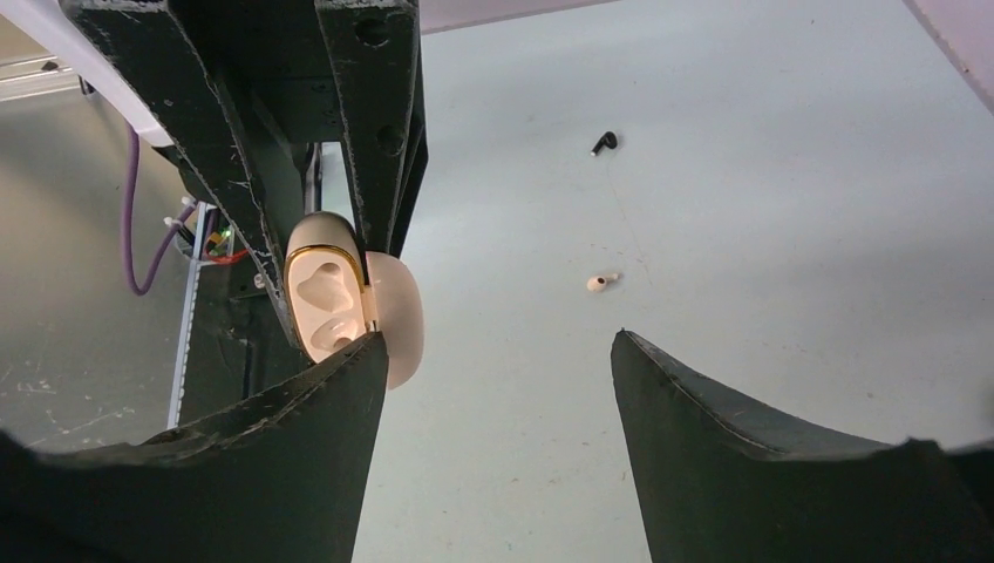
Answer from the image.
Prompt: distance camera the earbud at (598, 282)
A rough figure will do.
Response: 46 cm

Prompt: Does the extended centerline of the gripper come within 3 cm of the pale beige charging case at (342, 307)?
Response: no

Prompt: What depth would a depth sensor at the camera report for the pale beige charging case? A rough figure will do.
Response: 16 cm

